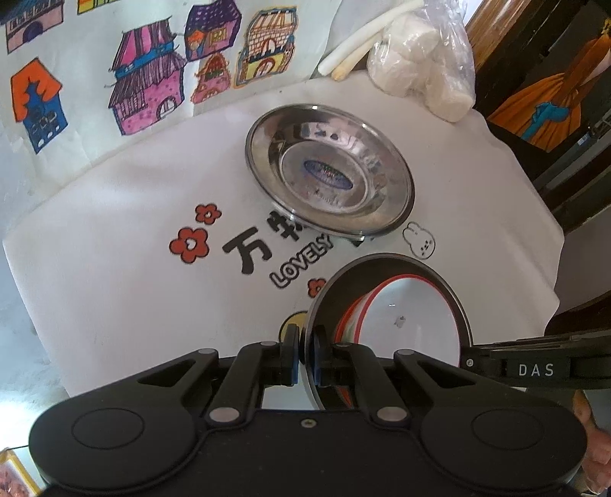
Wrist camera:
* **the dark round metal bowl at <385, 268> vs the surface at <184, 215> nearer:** the dark round metal bowl at <385, 268>
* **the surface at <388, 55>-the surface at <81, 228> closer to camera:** the surface at <81, 228>
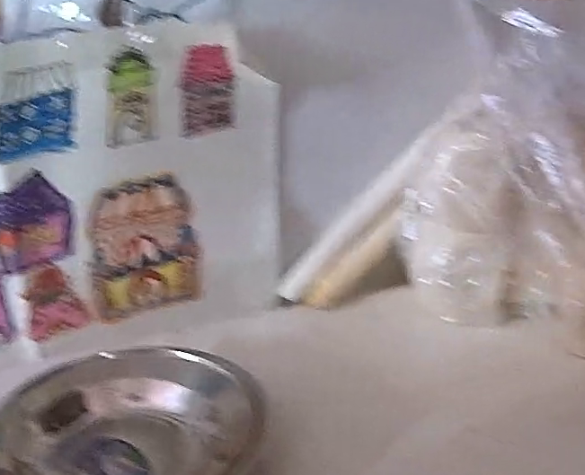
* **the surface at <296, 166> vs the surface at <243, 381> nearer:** the surface at <243, 381>
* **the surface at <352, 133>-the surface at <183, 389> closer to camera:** the surface at <183, 389>
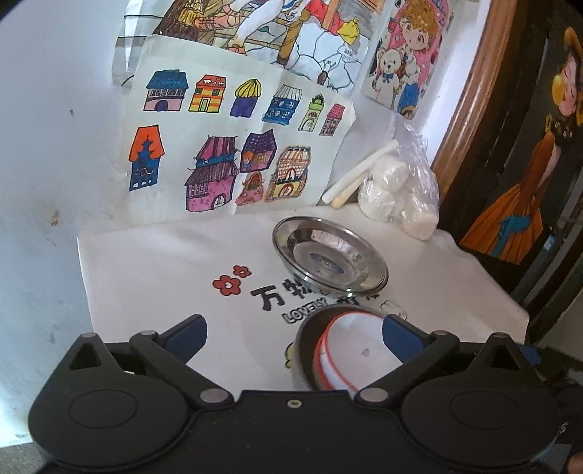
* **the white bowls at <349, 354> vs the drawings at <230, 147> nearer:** the white bowls
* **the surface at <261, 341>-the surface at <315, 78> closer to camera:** the surface at <261, 341>
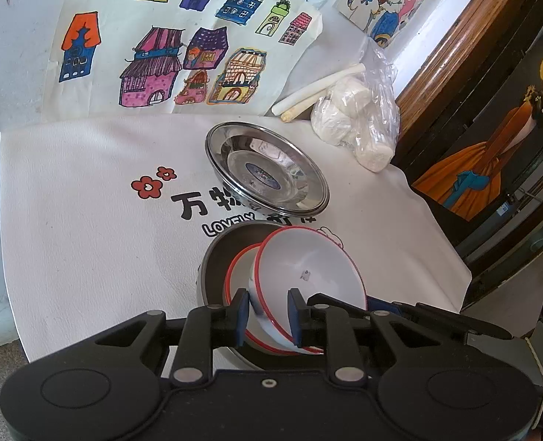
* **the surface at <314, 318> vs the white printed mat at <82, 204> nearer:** the surface at <314, 318>
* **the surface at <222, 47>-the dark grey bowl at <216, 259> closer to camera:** the dark grey bowl at <216, 259>
